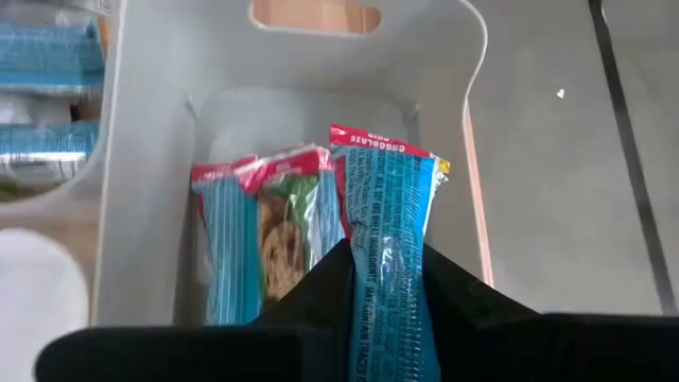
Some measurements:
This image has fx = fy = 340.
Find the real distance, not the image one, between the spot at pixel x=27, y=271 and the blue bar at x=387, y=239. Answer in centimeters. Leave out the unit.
11.1
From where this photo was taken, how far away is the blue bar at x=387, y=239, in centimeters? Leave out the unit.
8.4
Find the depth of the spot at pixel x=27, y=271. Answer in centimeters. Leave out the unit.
10.5
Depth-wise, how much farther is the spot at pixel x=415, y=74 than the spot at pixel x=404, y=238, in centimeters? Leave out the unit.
10.0
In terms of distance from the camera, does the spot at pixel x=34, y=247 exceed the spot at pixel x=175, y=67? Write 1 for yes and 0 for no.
0
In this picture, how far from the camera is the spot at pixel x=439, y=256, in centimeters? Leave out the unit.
8.8
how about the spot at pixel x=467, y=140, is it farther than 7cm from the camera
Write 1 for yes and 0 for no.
1
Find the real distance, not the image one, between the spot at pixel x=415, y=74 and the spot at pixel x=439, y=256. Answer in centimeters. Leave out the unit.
12.4
